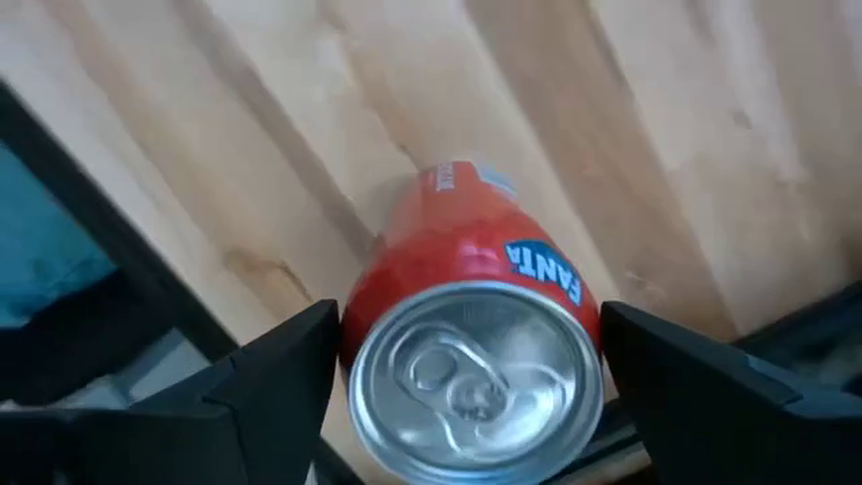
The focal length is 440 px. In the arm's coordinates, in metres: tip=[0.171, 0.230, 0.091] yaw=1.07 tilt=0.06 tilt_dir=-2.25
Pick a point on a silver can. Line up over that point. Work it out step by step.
Silver can: pixel (477, 396)
Spot straight below the gripper: (481, 318)
Gap right in the picture ≈ -0.002 m
Gap up in the picture ≈ -0.005 m
Picture right, in the arm's axes = (cos(yaw), sin(yaw)) = (cos(1.07), sin(1.07)) = (0.480, 0.877)
Picture up, in the arm's axes = (-sin(yaw), cos(yaw)) = (-0.877, 0.480)
Move = gap right · picture right + gap up · picture up = -0.002 · (0.480, 0.877) + (-0.005) · (-0.877, 0.480) = (0.003, -0.004) m
Goal = tip + move = (0.171, 0.230) + (0.003, -0.004) = (0.174, 0.226) m
Distance to move = √(0.003² + (-0.004)²) = 0.005 m
Lined up before the move (within 0.02 m)? 0.005 < 0.02, so yes
